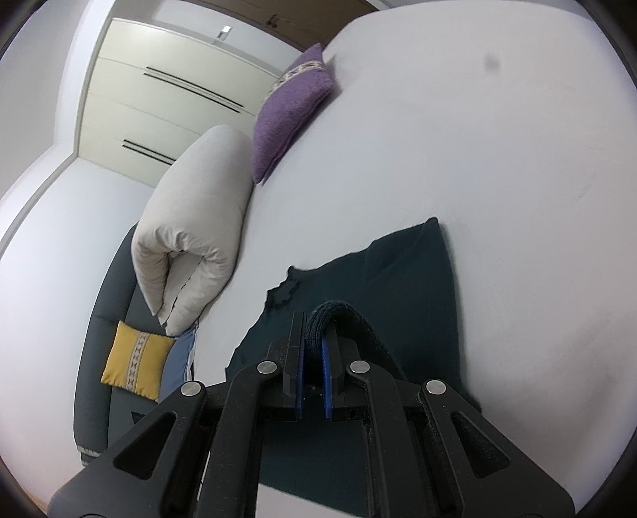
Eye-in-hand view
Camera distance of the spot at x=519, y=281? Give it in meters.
Roughly 0.138 meters.

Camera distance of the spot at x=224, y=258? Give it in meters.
Roughly 0.702 meters.

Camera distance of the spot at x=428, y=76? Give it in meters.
Roughly 0.288 meters.

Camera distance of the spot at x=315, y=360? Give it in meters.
Roughly 0.102 meters.

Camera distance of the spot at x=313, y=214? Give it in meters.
Roughly 0.437 meters.

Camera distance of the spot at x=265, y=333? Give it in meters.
Roughly 0.436 meters.

